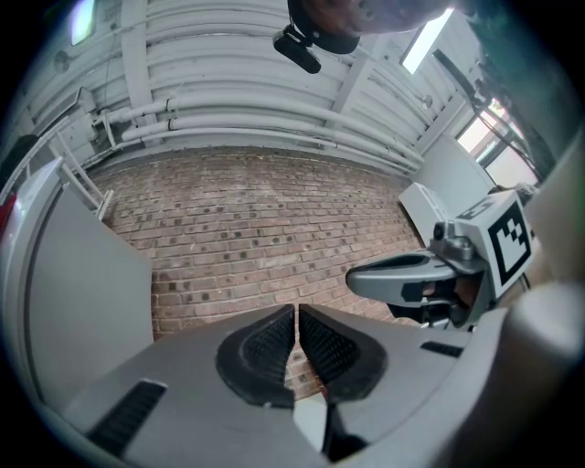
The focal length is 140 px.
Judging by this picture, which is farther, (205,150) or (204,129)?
(205,150)

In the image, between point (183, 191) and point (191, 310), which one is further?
point (183, 191)

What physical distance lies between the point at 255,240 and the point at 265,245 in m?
0.06

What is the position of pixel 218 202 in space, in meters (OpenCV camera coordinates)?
(-0.464, -0.191, 0.766)

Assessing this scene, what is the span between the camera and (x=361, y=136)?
1391 millimetres

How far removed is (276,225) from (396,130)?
240.0 cm

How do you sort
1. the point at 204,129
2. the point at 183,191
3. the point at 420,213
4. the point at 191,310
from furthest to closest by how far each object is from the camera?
the point at 420,213 > the point at 204,129 > the point at 183,191 > the point at 191,310

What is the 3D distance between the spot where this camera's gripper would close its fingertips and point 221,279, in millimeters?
608

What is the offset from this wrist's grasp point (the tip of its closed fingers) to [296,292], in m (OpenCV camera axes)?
(0.004, 0.236, 0.542)

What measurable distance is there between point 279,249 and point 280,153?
963 mm

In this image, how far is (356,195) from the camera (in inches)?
46.85

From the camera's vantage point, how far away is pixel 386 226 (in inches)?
43.65

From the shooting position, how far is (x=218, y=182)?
0.84 m

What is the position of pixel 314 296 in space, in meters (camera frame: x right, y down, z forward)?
(0.106, 0.322, 0.665)

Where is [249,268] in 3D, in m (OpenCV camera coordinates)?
(-0.216, 0.169, 0.646)

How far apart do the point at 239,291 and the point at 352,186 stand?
126.8cm

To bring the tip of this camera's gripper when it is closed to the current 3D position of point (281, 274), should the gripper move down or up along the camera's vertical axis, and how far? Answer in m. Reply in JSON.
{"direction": "down", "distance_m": 0.153}

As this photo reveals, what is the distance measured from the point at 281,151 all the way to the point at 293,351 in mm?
1513

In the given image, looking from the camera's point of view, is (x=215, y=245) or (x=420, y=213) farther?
(x=420, y=213)

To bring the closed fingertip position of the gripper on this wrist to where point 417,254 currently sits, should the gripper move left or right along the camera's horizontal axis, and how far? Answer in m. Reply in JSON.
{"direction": "right", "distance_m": 0.135}

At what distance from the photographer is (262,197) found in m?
0.87

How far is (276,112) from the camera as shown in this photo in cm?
101.1

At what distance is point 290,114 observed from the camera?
1.06 metres

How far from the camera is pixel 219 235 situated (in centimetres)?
67.9

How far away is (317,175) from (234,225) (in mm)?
844

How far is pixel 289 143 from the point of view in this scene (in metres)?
1.28

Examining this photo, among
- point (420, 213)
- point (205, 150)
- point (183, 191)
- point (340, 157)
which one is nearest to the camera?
point (183, 191)
